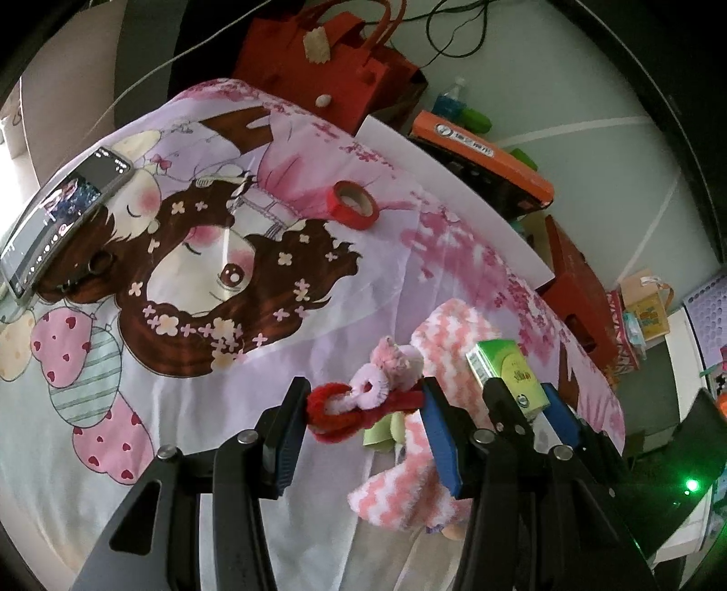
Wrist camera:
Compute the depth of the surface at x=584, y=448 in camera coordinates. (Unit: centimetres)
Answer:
Maybe 12.5 centimetres.
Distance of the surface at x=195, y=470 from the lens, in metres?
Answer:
That's 0.064 metres.
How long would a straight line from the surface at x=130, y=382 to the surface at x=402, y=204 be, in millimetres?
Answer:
Estimated: 327 millimetres.
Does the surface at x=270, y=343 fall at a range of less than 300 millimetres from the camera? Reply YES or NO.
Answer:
YES
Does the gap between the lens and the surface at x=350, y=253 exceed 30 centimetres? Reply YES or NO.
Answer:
NO
